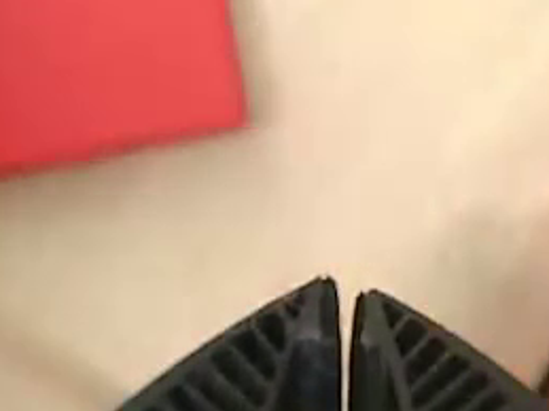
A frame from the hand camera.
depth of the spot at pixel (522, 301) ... 14.7 cm.
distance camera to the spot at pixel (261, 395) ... 10.7 cm.
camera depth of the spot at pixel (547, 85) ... 15.3 cm.
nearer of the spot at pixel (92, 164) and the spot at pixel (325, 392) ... The spot at pixel (325, 392).
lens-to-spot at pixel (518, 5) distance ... 15.5 cm.
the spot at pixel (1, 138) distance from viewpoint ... 15.8 cm.
